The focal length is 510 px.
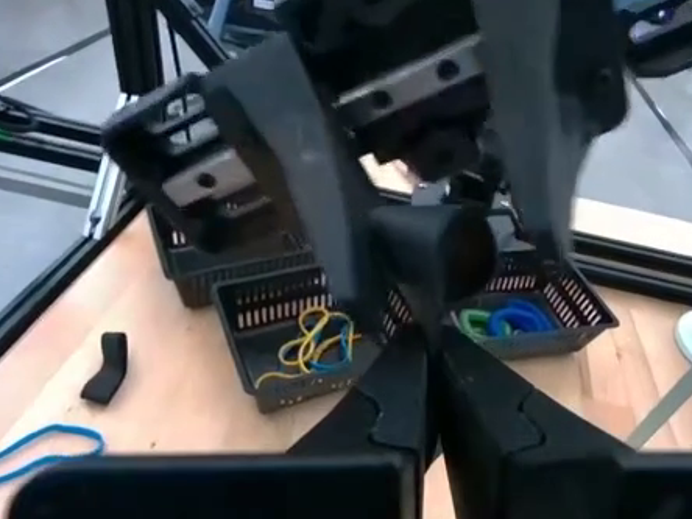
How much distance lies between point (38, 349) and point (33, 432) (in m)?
0.080

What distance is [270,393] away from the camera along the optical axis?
362mm

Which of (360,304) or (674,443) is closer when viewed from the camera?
(360,304)

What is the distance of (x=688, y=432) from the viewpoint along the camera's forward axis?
41.7 centimetres

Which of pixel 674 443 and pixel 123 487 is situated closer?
pixel 123 487

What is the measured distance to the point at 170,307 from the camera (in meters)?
0.468

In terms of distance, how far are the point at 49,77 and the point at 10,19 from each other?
0.796 metres

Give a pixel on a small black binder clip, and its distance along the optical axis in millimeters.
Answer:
[424, 251], 100 millimeters

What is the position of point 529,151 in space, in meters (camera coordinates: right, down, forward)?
(0.031, -0.018, 0.083)

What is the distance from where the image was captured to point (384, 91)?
0.142 metres

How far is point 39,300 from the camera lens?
1.494ft

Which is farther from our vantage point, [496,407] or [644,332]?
[644,332]

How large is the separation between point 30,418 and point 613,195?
2.627 meters

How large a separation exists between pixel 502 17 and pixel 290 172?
0.180ft

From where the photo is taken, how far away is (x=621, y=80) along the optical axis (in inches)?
4.94

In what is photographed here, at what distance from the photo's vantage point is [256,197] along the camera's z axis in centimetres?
17.7

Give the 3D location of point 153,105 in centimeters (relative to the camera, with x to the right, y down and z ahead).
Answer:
(-5.4, -4.4, 14.8)

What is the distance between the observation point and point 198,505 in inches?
1.34
